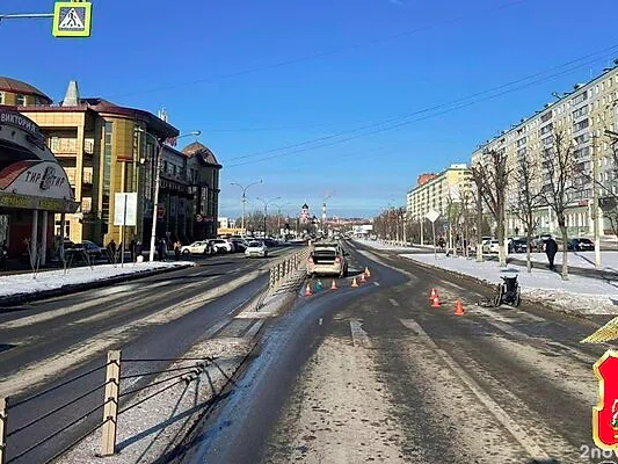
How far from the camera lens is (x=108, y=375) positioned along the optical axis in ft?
17.6

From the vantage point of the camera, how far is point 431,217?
46113 mm

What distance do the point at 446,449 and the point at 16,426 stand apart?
4.17 m

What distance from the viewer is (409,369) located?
9.11 m

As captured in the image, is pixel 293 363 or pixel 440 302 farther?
pixel 440 302

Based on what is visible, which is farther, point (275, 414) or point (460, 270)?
point (460, 270)

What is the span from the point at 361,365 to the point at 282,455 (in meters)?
4.09

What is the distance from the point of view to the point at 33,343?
11488 mm

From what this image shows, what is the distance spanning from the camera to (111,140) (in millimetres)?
60975

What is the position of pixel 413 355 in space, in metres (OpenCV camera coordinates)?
(1.71, 2.02, 10.27)

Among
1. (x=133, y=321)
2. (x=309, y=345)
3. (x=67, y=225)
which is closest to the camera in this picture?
(x=309, y=345)

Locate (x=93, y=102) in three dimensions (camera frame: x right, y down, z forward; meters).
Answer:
(-23.38, -14.01, 68.26)

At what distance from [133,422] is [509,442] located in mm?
3596

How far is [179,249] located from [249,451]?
50.8 meters

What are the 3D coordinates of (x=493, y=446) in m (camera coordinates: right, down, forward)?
(1.64, 1.91, 5.58)

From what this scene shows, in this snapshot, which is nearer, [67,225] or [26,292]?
[26,292]

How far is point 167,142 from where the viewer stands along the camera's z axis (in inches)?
2917

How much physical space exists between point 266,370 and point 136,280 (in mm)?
22571

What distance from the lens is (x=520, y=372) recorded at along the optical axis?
8.87 meters

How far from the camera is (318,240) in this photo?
111 feet

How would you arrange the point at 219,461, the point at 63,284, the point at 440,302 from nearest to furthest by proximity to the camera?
1. the point at 219,461
2. the point at 440,302
3. the point at 63,284

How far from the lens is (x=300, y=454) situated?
5399mm

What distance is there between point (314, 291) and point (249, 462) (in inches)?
705
